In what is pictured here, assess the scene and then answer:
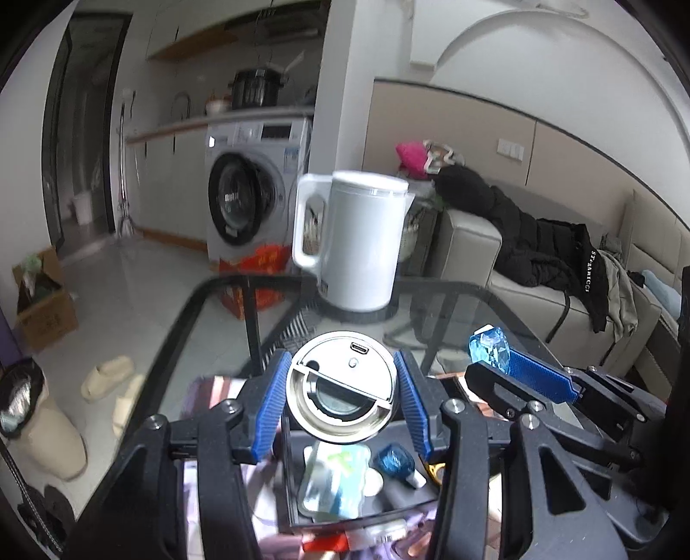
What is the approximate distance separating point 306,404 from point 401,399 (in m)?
0.042

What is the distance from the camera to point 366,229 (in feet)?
1.356

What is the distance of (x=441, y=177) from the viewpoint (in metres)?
1.014

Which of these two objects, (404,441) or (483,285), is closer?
(404,441)

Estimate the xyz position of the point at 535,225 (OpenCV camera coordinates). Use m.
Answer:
(0.939, -0.296, 1.021)

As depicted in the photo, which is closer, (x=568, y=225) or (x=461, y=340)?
(x=461, y=340)

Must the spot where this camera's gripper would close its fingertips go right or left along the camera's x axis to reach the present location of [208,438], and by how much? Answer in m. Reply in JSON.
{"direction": "left", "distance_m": 0.039}

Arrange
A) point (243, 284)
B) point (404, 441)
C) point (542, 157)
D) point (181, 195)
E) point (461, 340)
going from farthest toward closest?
1. point (181, 195)
2. point (542, 157)
3. point (243, 284)
4. point (461, 340)
5. point (404, 441)

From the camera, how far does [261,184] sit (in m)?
1.058

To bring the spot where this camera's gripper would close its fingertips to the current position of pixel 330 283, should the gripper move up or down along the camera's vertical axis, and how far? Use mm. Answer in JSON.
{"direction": "up", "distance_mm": 41}

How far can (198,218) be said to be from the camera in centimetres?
152.1

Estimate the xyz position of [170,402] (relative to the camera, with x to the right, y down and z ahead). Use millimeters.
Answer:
(-223, 151, 266)

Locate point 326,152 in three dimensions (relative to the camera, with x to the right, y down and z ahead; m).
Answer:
(-0.075, -0.596, 1.070)

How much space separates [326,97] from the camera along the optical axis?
0.942 meters

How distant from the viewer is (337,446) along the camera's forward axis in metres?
0.215

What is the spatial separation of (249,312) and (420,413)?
41.2 centimetres

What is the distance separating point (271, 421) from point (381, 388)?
0.172 ft

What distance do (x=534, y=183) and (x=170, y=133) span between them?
2.386 m

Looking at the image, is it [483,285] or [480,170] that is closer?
[483,285]

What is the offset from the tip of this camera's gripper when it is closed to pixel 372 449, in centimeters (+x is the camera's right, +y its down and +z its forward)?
(3.0, 13.5, 10.6)

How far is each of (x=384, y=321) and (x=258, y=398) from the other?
38.8 cm

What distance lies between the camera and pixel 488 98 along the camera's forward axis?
1131mm

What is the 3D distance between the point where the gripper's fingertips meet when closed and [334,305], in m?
0.353

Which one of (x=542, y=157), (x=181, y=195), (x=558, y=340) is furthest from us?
(x=181, y=195)

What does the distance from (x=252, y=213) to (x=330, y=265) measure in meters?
0.924

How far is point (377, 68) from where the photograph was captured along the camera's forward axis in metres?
1.240

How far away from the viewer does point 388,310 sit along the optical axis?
48.9 cm
